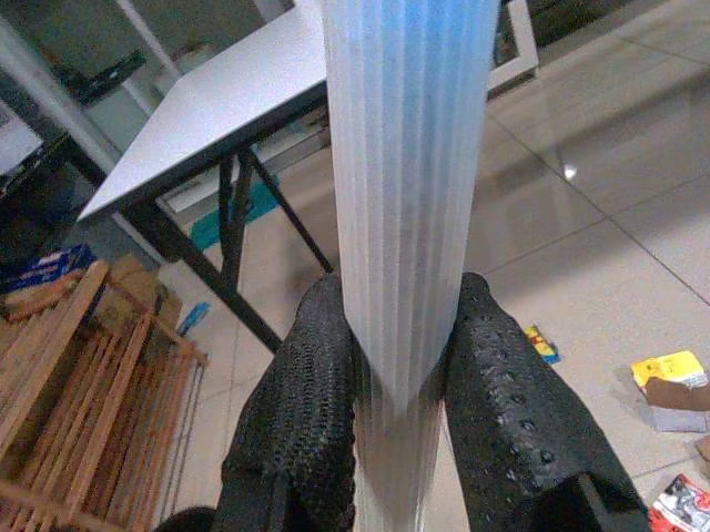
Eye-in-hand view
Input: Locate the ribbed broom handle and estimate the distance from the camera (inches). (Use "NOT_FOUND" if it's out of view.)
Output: x=404, y=200, 2.4 in
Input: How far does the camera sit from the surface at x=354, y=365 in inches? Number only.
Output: 3.2
